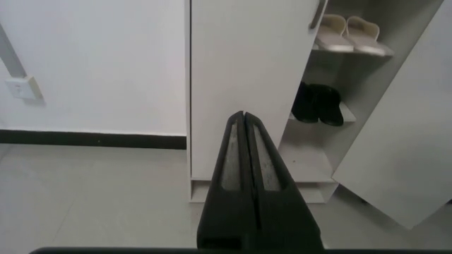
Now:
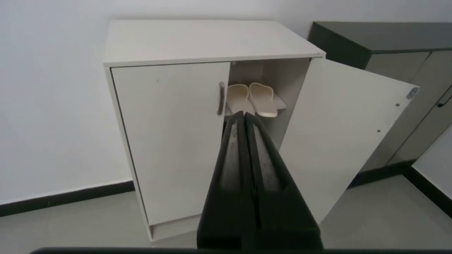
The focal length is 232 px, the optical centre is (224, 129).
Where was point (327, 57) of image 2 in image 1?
out of view
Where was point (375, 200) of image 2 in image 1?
out of view
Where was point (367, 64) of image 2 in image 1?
out of view
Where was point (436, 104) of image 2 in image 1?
out of view
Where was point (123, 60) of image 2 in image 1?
out of view
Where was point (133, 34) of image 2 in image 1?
out of view
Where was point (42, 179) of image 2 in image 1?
[95, 113]
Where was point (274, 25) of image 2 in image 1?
out of view
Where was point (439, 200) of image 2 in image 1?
out of view
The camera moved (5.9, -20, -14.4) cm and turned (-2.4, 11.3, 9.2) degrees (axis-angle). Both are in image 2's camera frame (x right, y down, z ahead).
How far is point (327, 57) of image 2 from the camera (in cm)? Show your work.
Same point in image 1: out of view, so can't triangulate
Estimated depth ~ 78.2 cm
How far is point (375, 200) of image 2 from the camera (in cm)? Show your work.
Same point in image 1: out of view, so can't triangulate
Estimated depth ~ 132.3 cm
